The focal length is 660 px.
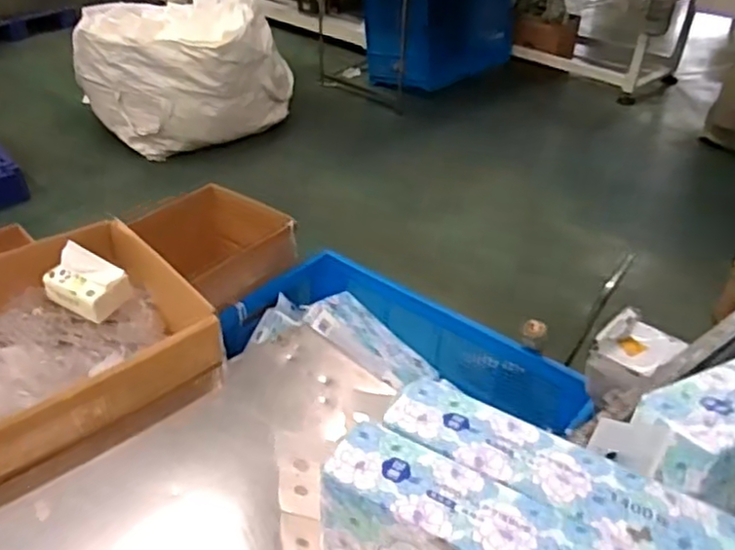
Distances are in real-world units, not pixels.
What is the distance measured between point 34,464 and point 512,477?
623mm

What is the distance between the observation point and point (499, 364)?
171.6 centimetres

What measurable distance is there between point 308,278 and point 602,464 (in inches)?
49.75

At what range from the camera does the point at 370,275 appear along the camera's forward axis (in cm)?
187.0

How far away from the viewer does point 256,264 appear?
5.444ft

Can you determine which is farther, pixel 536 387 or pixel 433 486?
pixel 536 387

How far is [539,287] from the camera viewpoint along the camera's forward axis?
251.4 cm

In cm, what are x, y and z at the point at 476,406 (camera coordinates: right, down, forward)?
(11.7, 14.8, 76.1)

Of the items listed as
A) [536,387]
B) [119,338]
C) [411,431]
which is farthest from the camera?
[536,387]

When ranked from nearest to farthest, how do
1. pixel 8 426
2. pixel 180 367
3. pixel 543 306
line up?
pixel 8 426
pixel 180 367
pixel 543 306

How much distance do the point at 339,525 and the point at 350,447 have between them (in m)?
0.08

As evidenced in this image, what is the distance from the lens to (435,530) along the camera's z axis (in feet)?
2.07

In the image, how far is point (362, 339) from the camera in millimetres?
1711

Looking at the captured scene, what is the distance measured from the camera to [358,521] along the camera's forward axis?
2.233 feet

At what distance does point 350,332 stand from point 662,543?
112.5cm

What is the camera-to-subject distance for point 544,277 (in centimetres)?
261.5

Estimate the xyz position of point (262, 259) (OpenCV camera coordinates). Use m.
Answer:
(-0.271, -0.038, 1.666)

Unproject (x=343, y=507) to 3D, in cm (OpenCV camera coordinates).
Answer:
(-2.7, 23.9, 68.1)

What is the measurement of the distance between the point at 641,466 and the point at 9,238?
1.25m

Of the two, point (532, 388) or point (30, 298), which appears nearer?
point (30, 298)

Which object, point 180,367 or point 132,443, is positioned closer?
point 132,443

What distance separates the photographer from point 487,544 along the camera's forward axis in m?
0.62

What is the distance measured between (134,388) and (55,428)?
12.0cm
